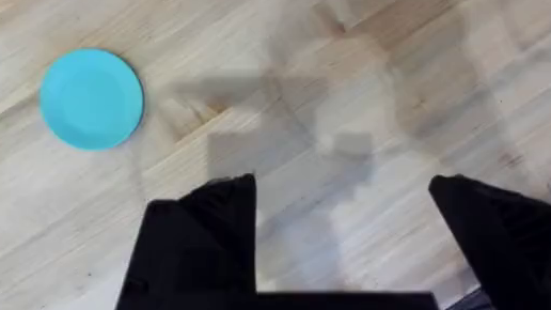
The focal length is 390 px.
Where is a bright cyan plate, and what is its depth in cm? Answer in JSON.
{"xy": [91, 98], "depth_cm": 44.7}
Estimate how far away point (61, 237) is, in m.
0.462
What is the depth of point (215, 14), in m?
0.450
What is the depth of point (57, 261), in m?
0.464
